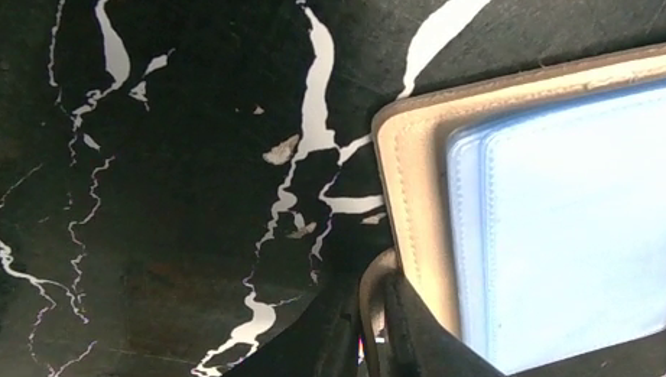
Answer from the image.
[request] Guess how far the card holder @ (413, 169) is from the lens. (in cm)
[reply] Roughly 11.7 centimetres from the viewpoint.
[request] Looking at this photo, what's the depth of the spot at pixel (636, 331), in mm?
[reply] The spot at pixel (636, 331) sits about 171 millimetres away.
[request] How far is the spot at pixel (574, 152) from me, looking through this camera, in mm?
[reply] Its depth is about 115 millimetres.
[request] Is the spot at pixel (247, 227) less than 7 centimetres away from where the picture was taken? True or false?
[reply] false
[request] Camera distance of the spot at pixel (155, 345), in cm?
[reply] It's roughly 15.8 centimetres from the lens.
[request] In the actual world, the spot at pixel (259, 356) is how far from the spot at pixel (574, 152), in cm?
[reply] roughly 6.9 centimetres
